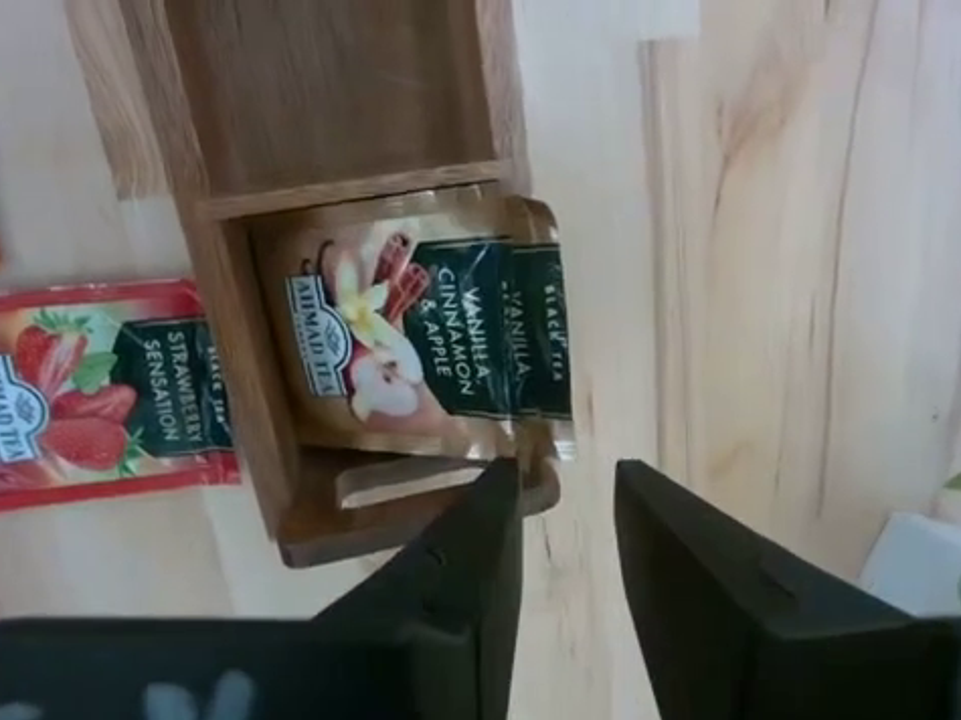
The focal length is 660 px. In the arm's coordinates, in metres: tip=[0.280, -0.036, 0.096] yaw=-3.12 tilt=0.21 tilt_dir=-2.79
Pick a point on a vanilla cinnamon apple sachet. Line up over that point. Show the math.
Vanilla cinnamon apple sachet: at (413, 344)
Spot straight below the gripper: (515, 394)
Error right in the image ~ -0.022 m
Error up in the image ~ 0.009 m
Image right, in the arm's axes = (cos(yaw), sin(yaw)) = (cos(-3.12), sin(-3.12)) = (-1.000, -0.022)
Image up, in the arm's axes = (-sin(yaw), cos(yaw)) = (0.022, -1.000)
Move = error right * image right + error up * image up = -0.022 * (-1.000, -0.022) + 0.009 * (0.022, -1.000) = (0.022, -0.009) m
Goal = tip + move = (0.280, -0.036) + (0.022, -0.009) = (0.302, -0.045) m
Distance to move = sqrt(0.022**2 + (-0.009)**2) = 0.024 m
Lined up before the move (within 0.02 m)? 0.024 >= 0.02, so no
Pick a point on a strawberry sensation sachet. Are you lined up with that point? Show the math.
Strawberry sensation sachet: at (69, 395)
Spot straight below the gripper: (515, 394)
Error right in the image ~ -0.117 m
Error up in the image ~ -0.012 m
Image right, in the arm's axes = (cos(yaw), sin(yaw)) = (cos(-3.12), sin(-3.12)) = (-1.000, -0.022)
Image up, in the arm's axes = (-sin(yaw), cos(yaw)) = (0.022, -1.000)
Move = error right * image right + error up * image up = -0.117 * (-1.000, -0.022) + (-0.012) * (0.022, -1.000) = (0.117, 0.015) m
Goal = tip + move = (0.280, -0.036) + (0.117, 0.015) = (0.397, -0.021) m
Distance to move = sqrt(0.117**2 + 0.015**2) = 0.118 m
Lined up (within 0.02 m)? 0.118 >= 0.02, so no
